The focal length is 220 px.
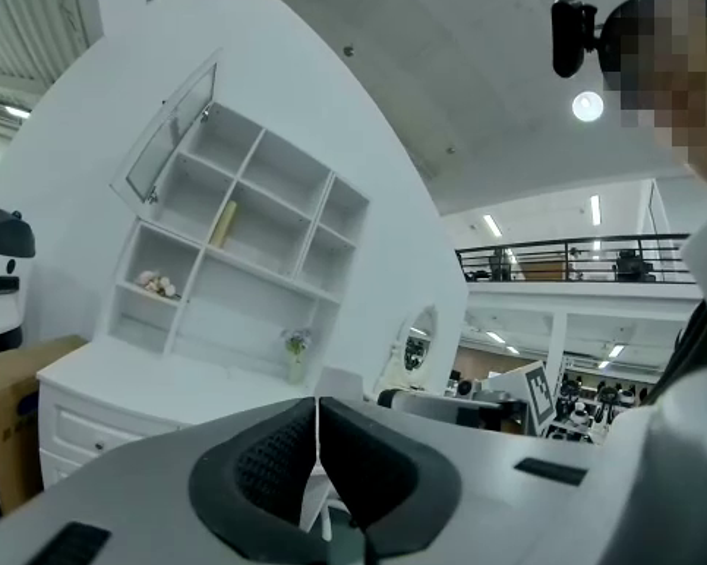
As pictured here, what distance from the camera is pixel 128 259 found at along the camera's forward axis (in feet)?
1.932

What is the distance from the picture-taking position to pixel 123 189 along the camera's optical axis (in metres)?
0.405

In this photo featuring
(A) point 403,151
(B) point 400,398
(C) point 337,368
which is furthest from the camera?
(A) point 403,151

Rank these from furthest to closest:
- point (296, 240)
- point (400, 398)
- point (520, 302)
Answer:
1. point (520, 302)
2. point (296, 240)
3. point (400, 398)

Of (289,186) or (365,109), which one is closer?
(289,186)

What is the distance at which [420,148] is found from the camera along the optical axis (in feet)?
15.723

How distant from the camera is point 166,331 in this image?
81.5 cm

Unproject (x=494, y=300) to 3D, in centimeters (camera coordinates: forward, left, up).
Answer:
(437.0, -296.0, -35.6)

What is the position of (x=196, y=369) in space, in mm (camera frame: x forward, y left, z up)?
(780, 683, -389)

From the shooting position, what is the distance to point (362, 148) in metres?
1.603

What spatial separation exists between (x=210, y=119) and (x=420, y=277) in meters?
1.890

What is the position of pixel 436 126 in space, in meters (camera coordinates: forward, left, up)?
(4.244, -1.907, 3.366)

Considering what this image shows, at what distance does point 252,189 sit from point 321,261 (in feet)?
1.957

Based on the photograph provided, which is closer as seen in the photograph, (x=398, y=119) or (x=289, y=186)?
(x=289, y=186)

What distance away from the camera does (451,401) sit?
0.165m

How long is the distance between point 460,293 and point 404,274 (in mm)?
1050

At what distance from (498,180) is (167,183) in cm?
627.2

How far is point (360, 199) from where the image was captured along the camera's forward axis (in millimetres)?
1298

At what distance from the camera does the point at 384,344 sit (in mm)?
1679

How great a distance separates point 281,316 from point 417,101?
16.233ft

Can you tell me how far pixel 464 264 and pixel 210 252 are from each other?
524.9 centimetres

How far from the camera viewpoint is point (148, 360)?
612 mm

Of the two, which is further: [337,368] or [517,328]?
[517,328]
